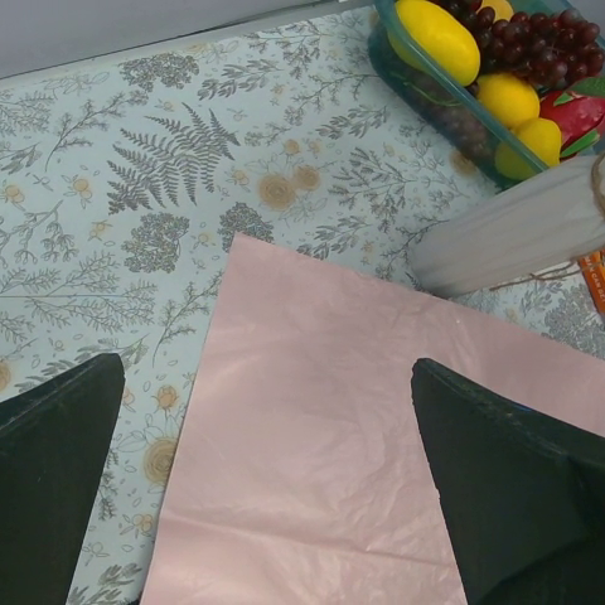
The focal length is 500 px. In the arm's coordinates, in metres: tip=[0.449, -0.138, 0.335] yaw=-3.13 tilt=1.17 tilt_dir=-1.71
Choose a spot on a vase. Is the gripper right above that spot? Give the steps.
Vase: pixel (547, 221)
Going straight down, the gripper lands at: (145, 416)
Gap right in the image ≈ 0.285 m
Gap up in the image ≈ 0.152 m
Image right, in the arm's axes = (cos(yaw), sin(yaw)) = (cos(-3.13), sin(-3.13)) = (-1.000, -0.012)
Image up, in the arm's axes = (-sin(yaw), cos(yaw)) = (0.012, -1.000)
Move = gap right · image right + gap up · image up = 0.285 · (-1.000, -0.012) + 0.152 · (0.012, -1.000) = (-0.283, -0.155) m
Goal = tip + move = (0.449, -0.138) + (-0.283, -0.155) = (0.166, -0.293) m
Length of the move = √((-0.283)² + (-0.155)²) = 0.323 m
Lined up (within 0.02 m)? 0.323 ≥ 0.02, so no
